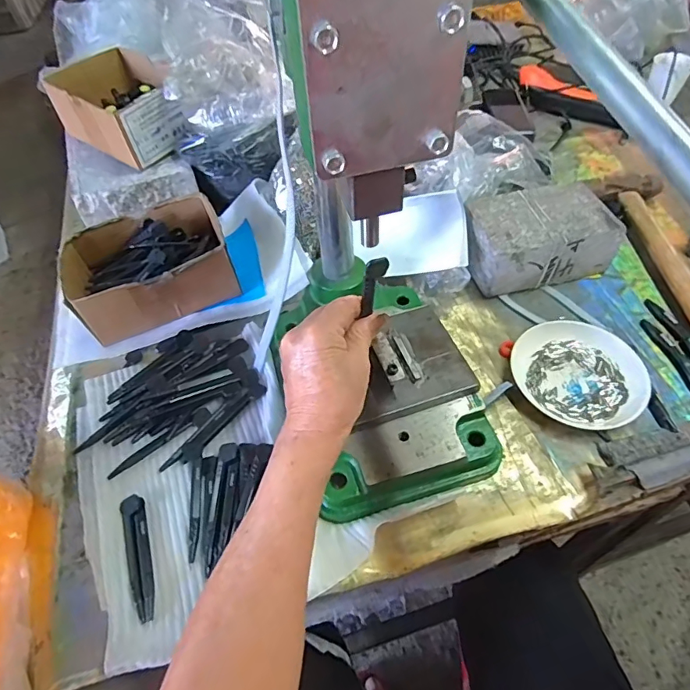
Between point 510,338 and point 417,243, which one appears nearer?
point 510,338

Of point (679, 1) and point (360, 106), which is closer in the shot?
point (360, 106)

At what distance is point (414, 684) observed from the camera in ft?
2.386

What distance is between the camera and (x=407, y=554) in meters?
0.361

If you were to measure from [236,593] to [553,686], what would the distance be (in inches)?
13.18

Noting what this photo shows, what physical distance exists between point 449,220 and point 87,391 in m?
0.410

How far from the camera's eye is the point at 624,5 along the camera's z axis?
777 mm

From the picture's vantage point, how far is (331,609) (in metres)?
0.358

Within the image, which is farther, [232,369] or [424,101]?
[232,369]

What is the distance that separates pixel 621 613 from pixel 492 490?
60.5cm

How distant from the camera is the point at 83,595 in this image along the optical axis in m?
0.355

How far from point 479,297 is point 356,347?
0.239m

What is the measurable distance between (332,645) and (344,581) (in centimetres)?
6.5

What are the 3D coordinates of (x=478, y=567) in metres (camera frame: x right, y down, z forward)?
(0.102, 0.170, 0.367)

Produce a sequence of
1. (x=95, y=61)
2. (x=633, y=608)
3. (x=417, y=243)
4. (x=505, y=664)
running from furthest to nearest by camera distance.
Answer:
(x=633, y=608)
(x=95, y=61)
(x=417, y=243)
(x=505, y=664)

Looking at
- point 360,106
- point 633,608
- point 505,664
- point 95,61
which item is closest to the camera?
point 360,106

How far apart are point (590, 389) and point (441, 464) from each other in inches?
6.96

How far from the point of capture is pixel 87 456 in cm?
42.6

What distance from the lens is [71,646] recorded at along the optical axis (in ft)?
1.101

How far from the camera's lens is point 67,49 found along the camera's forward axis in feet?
2.748

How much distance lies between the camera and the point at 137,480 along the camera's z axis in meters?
0.408

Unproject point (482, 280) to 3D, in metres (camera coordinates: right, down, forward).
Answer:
(0.149, -0.070, 0.521)

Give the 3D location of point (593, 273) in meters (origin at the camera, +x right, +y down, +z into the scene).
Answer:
(0.277, -0.080, 0.536)
